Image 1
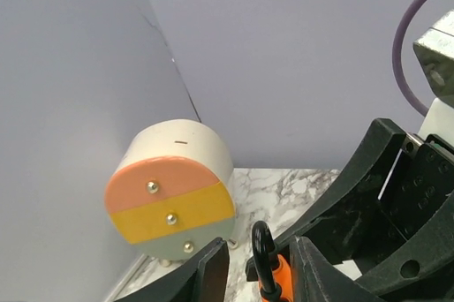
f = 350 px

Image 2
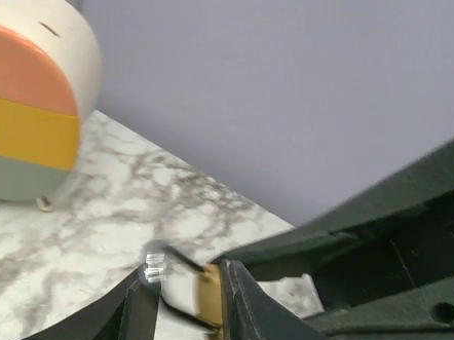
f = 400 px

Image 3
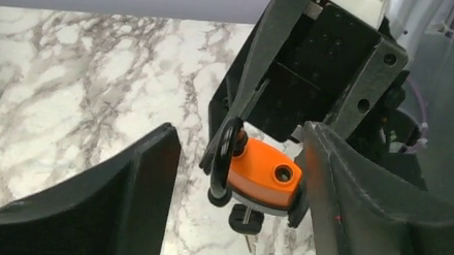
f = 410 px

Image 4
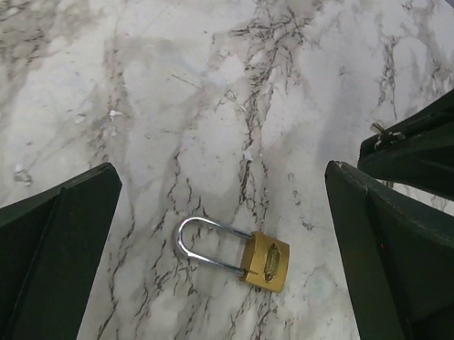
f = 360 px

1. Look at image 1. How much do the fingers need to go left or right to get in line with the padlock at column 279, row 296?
9 mm right
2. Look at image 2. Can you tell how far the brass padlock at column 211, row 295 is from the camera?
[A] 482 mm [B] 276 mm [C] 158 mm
[C] 158 mm
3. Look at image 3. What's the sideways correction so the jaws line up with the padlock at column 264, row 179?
10 mm right
